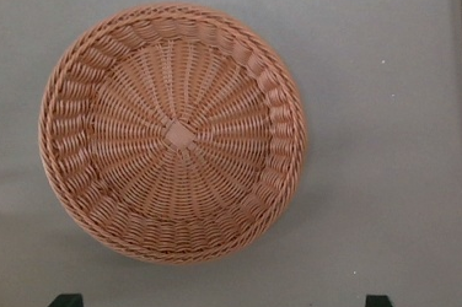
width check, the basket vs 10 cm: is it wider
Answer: Yes
